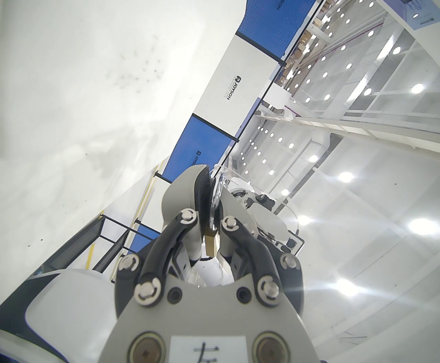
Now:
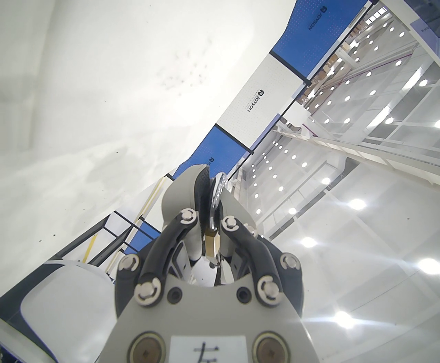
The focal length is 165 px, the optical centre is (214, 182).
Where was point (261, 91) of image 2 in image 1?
[238, 77]
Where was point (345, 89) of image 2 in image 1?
[322, 66]
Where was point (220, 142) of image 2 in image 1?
[204, 133]
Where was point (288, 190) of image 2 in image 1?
[278, 172]
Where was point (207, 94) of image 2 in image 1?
[170, 87]
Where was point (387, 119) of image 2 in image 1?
[365, 90]
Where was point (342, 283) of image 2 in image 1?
[340, 253]
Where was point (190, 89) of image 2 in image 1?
[149, 85]
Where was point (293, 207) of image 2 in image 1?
[285, 189]
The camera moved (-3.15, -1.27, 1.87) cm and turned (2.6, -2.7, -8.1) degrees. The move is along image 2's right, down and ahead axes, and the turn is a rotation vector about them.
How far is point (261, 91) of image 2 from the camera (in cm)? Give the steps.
Same point in image 1: (238, 77)
Lens distortion: small
Corrected for the turn = (238, 77) rotated by (-2.6, 2.7, 8.1) degrees = (259, 91)
Parallax in x = 259 - 261 = -2 px, too small to triangulate
Depth ≈ 270.1 cm
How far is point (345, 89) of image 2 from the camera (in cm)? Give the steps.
Same point in image 1: (322, 66)
Lens distortion: too large to triangulate
Depth ≈ 1010.4 cm
